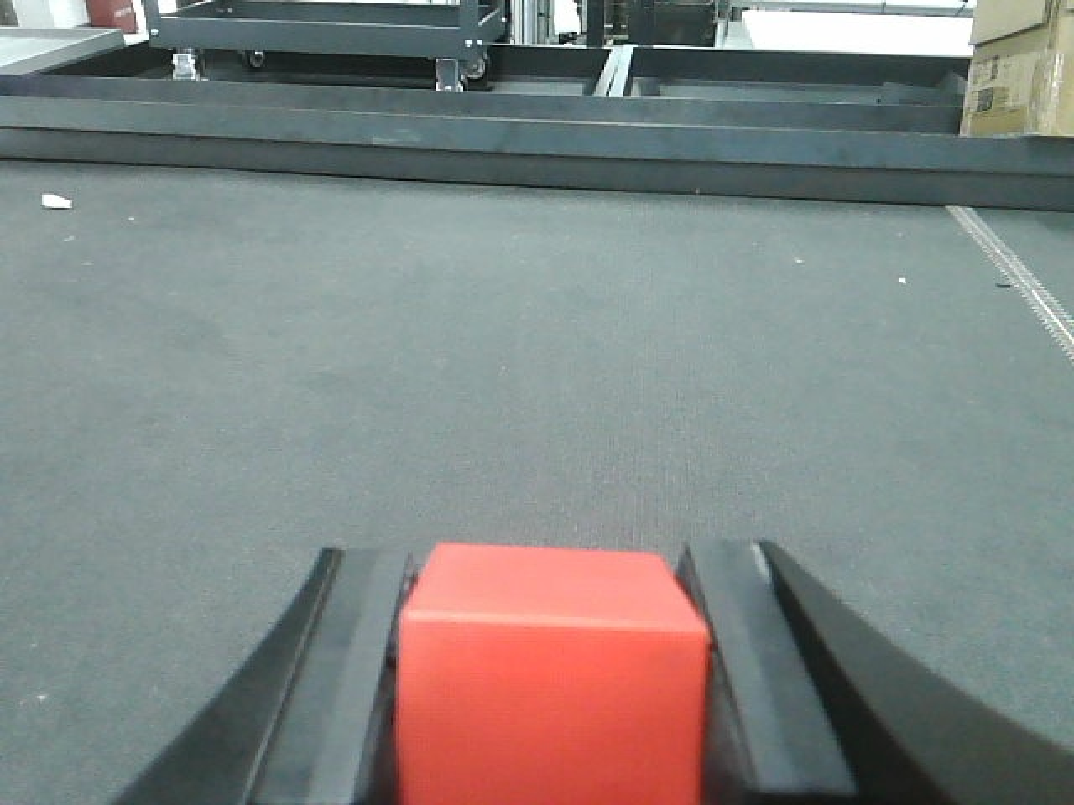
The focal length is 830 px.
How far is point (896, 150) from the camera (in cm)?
89.7
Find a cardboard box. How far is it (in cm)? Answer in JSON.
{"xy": [1019, 67], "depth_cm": 90.1}
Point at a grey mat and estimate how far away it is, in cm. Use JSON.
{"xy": [505, 337], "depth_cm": 68.2}
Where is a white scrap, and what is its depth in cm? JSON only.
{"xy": [57, 202], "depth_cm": 93.0}
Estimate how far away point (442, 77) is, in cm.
160.8
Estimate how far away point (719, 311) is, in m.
0.718
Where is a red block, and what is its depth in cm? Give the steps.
Location: (551, 698)
Edge pixels: (398, 674), (707, 674)
Apparent span = 707 - 398 = 309 px
Actual span ~ 3.3 cm
Depth = focal length * actual span / apparent span = 830 * 3.3 / 309 = 8.9 cm
